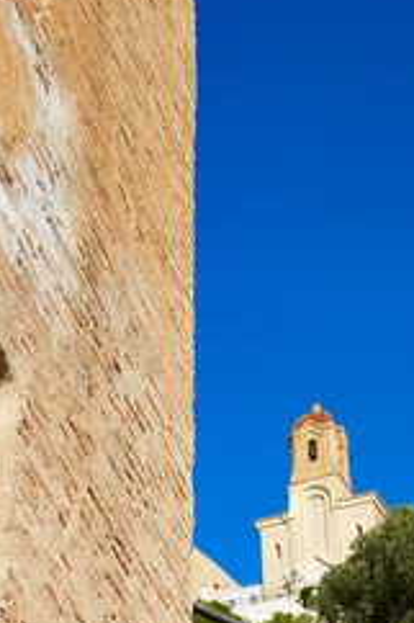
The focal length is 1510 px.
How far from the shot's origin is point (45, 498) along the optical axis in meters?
5.56

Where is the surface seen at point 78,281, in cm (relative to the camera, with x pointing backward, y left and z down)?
(-647, 55, -13)

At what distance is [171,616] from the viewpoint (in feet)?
22.6

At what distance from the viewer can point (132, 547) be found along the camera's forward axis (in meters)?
6.47

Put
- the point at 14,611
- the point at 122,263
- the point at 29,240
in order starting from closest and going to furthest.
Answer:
the point at 14,611, the point at 29,240, the point at 122,263

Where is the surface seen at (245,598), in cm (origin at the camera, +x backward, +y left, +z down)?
(-6833, -180, 1308)

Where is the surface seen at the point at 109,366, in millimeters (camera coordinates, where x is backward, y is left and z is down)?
(-6660, 431, 243)

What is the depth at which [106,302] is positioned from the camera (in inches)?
268

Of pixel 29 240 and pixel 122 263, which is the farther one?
pixel 122 263

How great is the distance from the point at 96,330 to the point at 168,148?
2.06m

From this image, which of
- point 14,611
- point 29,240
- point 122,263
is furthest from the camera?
point 122,263

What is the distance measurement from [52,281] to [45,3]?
142cm

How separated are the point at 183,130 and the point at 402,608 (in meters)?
21.9

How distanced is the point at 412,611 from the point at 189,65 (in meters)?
21.2

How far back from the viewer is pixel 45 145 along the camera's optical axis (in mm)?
6348

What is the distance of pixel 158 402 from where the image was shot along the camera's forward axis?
7.34 meters

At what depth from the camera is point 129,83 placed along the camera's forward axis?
783cm

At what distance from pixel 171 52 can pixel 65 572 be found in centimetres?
406

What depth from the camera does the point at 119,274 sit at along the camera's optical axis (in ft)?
23.2

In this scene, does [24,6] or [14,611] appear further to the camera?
[24,6]

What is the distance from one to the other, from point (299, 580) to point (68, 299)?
210 ft

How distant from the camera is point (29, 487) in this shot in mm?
5443
